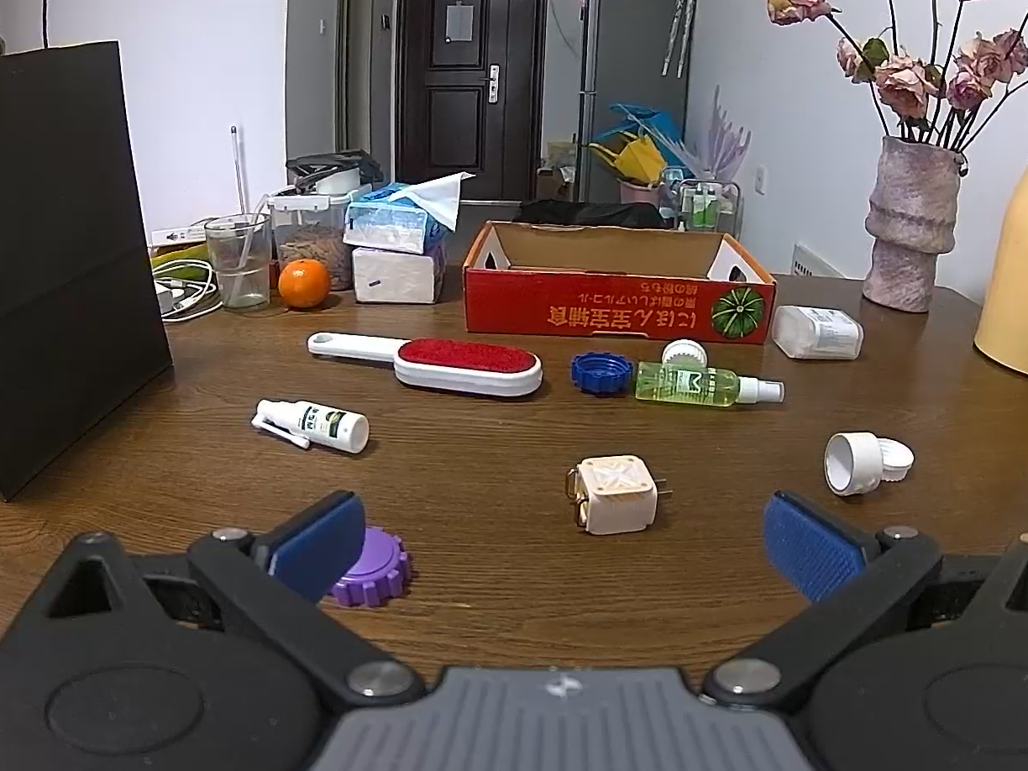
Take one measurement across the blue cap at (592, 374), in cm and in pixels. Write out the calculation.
Actual size ≈ 5.4 cm
Endpoints: (569, 374), (632, 374)
Size in the image = 632 - 569 = 63 px
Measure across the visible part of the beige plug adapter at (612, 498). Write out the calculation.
Actual size ≈ 5.0 cm
Endpoints: (609, 455), (616, 534)
Size in the image = √((616 - 609)² + (534 - 455)²) = 79 px
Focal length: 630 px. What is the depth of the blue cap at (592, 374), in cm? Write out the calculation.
Distance = focal length · actual size / size in the image = 630 · 5.4 / 63 = 54.0 cm
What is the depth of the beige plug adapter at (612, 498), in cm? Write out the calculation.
Distance = focal length · actual size / size in the image = 630 · 5.0 / 79 = 39.9 cm
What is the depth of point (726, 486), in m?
0.424
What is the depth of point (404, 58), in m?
4.470
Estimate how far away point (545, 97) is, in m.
4.677
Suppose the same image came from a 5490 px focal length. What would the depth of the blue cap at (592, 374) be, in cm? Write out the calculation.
Distance = focal length · actual size / size in the image = 5490 · 5.4 / 63 = 470.6 cm
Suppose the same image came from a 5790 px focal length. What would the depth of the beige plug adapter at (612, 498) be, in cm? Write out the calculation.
Distance = focal length · actual size / size in the image = 5790 · 5.0 / 79 = 366.5 cm
